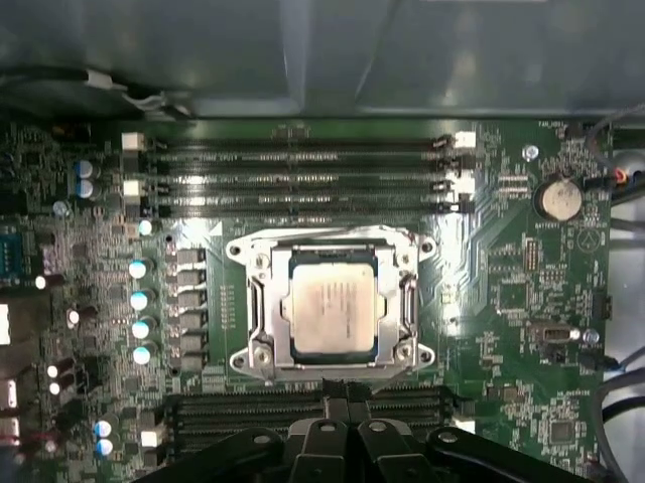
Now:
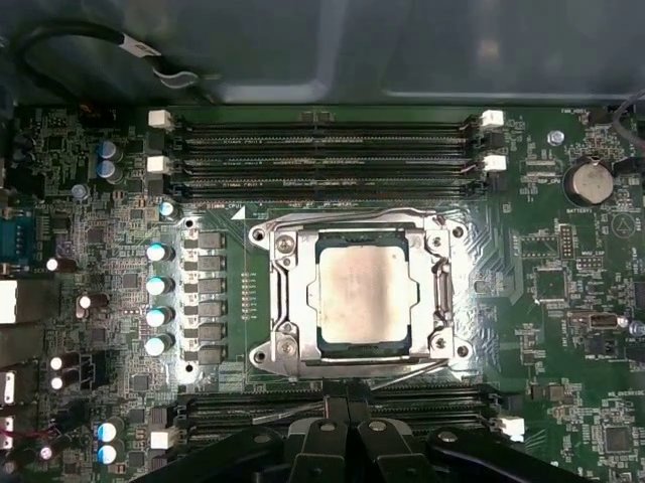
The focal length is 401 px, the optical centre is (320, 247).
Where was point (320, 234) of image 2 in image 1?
[294, 251]
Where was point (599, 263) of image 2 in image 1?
[561, 275]
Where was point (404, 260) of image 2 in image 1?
[373, 276]
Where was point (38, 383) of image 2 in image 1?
[38, 385]
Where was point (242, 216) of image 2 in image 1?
[219, 232]
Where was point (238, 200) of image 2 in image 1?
[215, 216]
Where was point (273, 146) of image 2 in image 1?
[248, 163]
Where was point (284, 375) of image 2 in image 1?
[261, 378]
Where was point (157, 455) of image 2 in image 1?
[148, 450]
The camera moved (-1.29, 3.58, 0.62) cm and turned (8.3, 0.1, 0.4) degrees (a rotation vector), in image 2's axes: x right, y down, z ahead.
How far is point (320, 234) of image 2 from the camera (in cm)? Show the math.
Match in image 1: (294, 251)
Lens distortion: small
Corrected for the turn = (294, 251) rotated by (-8.3, -0.1, -0.4) degrees = (293, 310)
Parallax in y = 310 - 234 = 76 px
Pixels from centre = 310 - 247 = 63 px
Depth = (focal length * move down - pixels from centre * move ahead) / parallax = (401 * 3.58 - 63 * 0.62) / 76 = (1435.58 - 39.06) / 76 = 1396.52 / 76 = 18.4 cm
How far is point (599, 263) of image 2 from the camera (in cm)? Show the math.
Match in image 1: (561, 275)
Lens distortion: small
Corrected for the turn = (561, 275) rotated by (-8.3, -0.1, -0.4) degrees = (565, 333)
Parallax in y = 333 - 263 = 70 px
Pixels from centre = 333 - 247 = 86 px
Depth = (focal length * move down - pixels from centre * move ahead) / parallax = (401 * 3.58 - 86 * 0.62) / 70 = (1435.58 - 53.32) / 70 = 1382.26 / 70 = 19.7 cm
